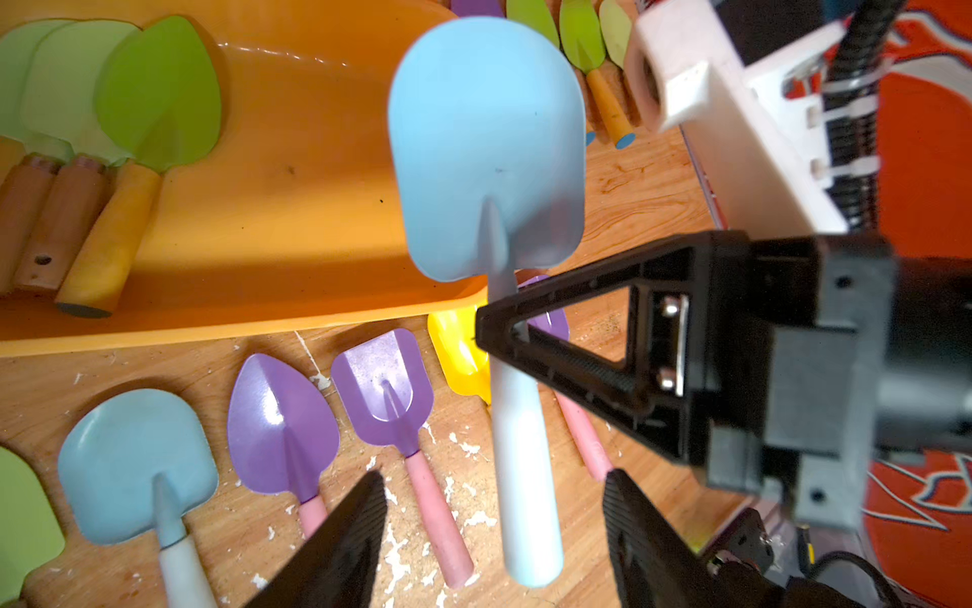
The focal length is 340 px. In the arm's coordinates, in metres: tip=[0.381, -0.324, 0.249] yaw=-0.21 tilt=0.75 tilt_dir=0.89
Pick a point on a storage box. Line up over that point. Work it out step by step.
Storage box: pixel (262, 210)
Where the gripper would land: (393, 402)
Offset right in the picture ≈ -0.112 m
Offset up in the picture ≈ 0.149 m
Picture right, in the arm's axes = (cos(yaw), sin(yaw)) = (cos(-0.21), sin(-0.21)) = (0.978, -0.208)
Picture up, in the arm's axes = (-sin(yaw), cos(yaw)) = (0.208, 0.978)
Move = offset right · picture right + offset up · picture up = -0.112 · (0.978, -0.208) + 0.149 · (0.208, 0.978) = (-0.079, 0.169) m
Target = tip + move = (0.381, -0.324) + (-0.079, 0.169) = (0.302, -0.155) m
Distance to move = √((-0.079)² + 0.169²) = 0.187 m
Already lined up (within 0.02 m)? 0.187 ≥ 0.02, so no
